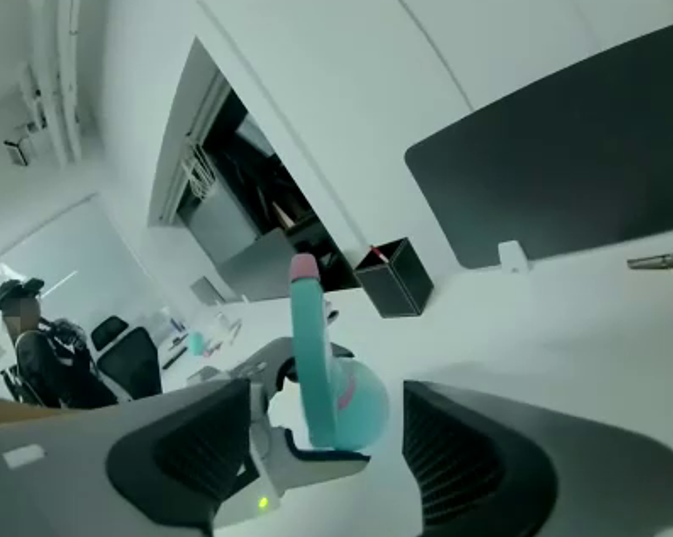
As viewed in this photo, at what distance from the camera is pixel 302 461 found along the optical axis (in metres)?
0.174

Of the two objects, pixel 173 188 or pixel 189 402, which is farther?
pixel 173 188

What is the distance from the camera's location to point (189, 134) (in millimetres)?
1174

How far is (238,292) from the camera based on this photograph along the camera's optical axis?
4.125 feet

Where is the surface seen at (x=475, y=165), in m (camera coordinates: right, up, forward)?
(0.190, 0.138, 0.309)

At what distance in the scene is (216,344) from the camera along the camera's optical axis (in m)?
0.985

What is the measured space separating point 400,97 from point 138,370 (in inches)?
93.13

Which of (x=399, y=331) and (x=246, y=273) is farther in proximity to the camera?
(x=246, y=273)

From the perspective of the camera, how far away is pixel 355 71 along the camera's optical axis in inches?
20.28

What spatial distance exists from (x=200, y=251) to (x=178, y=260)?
0.801 ft

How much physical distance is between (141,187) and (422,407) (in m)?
2.309

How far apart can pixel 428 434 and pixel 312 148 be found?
765mm

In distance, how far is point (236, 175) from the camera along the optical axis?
1.401 m

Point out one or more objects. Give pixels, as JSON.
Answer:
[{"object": "bottle", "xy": [312, 365]}, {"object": "seated person", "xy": [36, 337]}]

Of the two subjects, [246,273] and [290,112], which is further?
[246,273]

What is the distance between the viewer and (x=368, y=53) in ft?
1.549

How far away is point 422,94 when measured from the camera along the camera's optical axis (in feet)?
1.571

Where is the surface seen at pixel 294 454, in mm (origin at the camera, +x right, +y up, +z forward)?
(-31, -144, 174)
